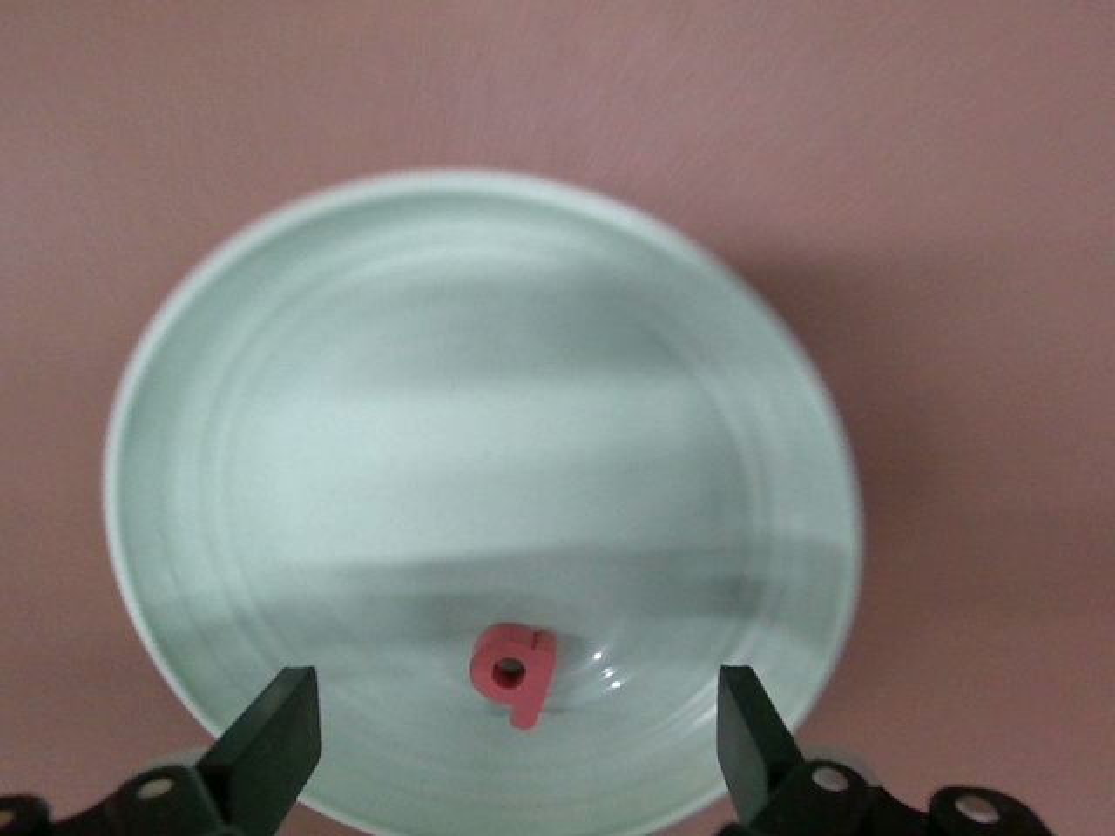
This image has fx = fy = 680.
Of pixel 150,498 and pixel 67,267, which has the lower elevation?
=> pixel 67,267
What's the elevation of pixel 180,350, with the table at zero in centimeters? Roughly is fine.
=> 2
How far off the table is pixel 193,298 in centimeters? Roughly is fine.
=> 3
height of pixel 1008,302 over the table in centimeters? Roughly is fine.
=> 0
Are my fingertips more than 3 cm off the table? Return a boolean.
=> True
